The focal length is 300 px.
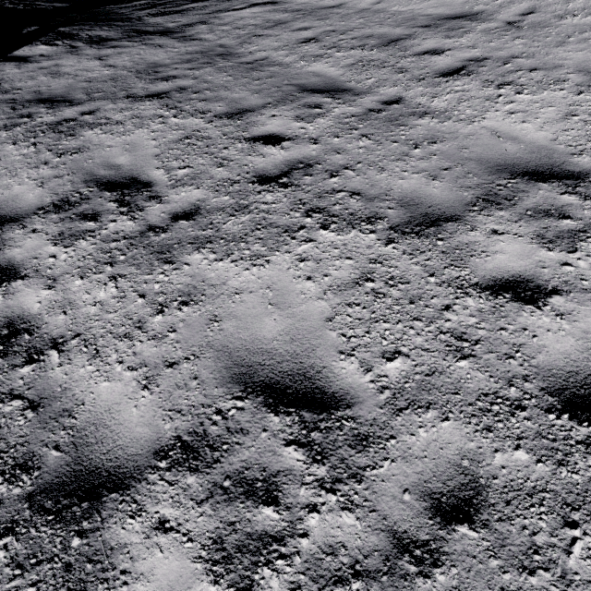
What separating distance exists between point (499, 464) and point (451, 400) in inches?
19.6

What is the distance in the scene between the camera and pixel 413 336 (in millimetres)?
2734

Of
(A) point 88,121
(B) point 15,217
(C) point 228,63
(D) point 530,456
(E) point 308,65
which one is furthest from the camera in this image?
(C) point 228,63

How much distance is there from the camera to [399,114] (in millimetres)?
4938

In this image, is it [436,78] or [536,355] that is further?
[436,78]

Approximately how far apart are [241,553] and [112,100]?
8030 mm

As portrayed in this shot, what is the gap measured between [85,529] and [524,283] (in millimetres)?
4308

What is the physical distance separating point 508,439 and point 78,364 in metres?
3.82

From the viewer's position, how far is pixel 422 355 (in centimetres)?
264

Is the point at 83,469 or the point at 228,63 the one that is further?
the point at 228,63

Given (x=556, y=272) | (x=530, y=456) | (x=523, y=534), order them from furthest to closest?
(x=556, y=272)
(x=530, y=456)
(x=523, y=534)

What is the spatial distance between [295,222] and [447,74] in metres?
4.51

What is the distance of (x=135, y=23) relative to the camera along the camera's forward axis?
11.2 meters

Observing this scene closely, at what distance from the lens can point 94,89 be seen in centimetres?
677

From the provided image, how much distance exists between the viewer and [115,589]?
78.7 inches

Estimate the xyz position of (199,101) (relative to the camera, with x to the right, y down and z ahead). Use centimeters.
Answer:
(-189, -384, 584)

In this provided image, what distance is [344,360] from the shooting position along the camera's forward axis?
105 inches

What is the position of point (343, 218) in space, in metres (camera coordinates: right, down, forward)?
(0.58, -0.95, 3.63)

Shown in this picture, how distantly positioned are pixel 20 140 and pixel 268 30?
23.7ft

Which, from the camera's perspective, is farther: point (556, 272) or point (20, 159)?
point (20, 159)

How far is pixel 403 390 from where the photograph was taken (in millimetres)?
2496

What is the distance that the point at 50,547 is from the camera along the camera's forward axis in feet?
7.00

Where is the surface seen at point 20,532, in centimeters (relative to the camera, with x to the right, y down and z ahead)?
(-203, 175, 219)
